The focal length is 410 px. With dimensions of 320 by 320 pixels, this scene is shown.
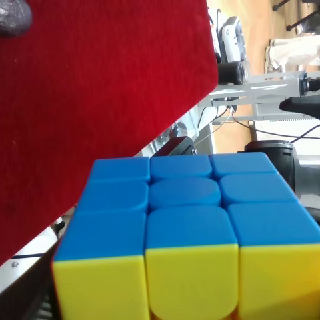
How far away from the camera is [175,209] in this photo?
8.7cm

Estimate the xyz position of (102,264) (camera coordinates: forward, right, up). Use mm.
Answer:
(73, -10, -18)

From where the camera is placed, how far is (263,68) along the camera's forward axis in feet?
14.430

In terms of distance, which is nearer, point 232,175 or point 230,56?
point 232,175

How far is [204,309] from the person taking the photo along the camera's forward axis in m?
0.077

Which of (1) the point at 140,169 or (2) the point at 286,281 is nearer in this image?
(2) the point at 286,281

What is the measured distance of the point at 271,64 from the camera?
14.599 feet

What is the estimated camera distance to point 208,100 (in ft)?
4.356

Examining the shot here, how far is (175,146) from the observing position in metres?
0.612

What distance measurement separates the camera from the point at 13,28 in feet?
1.197

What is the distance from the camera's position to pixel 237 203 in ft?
0.292

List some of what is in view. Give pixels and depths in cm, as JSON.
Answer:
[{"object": "cube", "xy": [186, 246], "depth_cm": 7.3}]

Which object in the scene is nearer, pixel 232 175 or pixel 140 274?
pixel 140 274

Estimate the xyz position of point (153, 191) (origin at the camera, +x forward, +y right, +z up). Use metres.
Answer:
(0.096, -0.001, -0.007)

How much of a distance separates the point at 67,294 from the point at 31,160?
1.220ft

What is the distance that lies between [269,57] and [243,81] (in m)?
3.498

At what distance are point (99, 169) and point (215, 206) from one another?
37 millimetres
